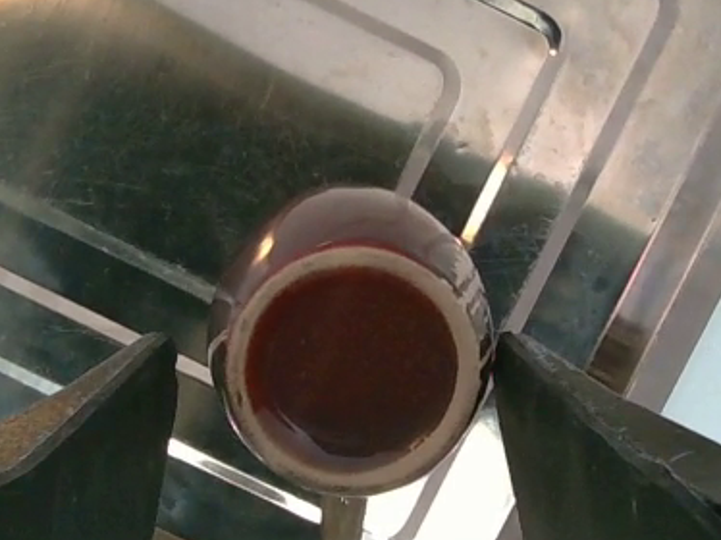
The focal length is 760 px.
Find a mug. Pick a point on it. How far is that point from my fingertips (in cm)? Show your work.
Where the fingertips would meet: pixel (334, 351), depth ≈ 14.9 cm
Mug: pixel (351, 336), depth ≈ 12.6 cm
Forward = object depth − fingertip depth = 12.6 − 14.9 = -2.3 cm
Right of the fingertips ≈ 0.3 cm
Down from the fingertips ≈ -0.5 cm
Distance = √(forward² + right² + down²) = √((-2.3)² + 0.3² + (-0.5)²) = 2.4 cm
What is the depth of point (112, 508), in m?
0.109
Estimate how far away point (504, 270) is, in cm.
20.8
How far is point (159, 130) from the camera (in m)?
0.207
